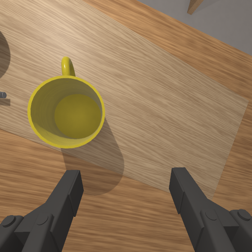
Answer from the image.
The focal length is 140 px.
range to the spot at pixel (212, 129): 30.1 cm
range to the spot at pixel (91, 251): 25.5 cm
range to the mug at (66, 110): 23.8 cm
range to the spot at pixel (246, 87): 32.1 cm
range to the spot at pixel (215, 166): 30.4 cm
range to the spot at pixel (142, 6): 27.0 cm
